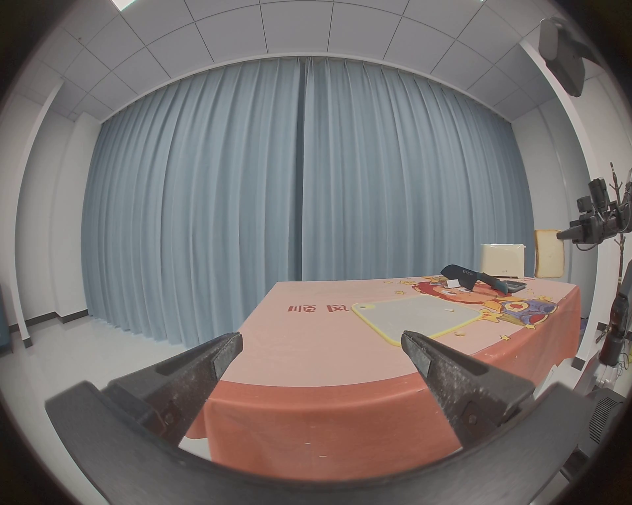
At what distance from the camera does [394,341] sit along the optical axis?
9.10 inches

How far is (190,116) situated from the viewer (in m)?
1.139

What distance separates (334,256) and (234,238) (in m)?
0.742

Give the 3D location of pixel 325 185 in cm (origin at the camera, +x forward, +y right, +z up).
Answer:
(121.9, 7.6, 48.3)

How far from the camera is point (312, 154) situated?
117.3cm

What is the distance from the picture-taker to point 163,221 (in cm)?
115.7

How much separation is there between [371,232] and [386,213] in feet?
0.615

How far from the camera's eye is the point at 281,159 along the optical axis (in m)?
1.176

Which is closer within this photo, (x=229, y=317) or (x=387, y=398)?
(x=387, y=398)

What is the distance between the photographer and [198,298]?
1.188 m

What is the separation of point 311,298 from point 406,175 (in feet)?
4.288

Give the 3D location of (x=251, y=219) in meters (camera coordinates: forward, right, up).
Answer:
(1.188, -0.459, 0.227)

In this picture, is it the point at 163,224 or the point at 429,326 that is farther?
the point at 163,224

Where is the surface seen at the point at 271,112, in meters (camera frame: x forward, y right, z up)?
(1.159, -0.357, 1.156)

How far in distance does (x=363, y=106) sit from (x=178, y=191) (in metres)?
1.772

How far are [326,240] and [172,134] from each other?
1.777 m

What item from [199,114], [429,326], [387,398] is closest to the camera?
[387,398]

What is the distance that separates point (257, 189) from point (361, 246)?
2.828 ft

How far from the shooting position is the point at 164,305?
116.5 cm

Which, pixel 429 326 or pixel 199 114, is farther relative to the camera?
pixel 199 114

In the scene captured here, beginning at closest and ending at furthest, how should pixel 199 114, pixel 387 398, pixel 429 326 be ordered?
pixel 387 398
pixel 429 326
pixel 199 114

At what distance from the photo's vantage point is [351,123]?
1.206 meters

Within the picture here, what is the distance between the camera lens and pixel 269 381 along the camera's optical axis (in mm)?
160
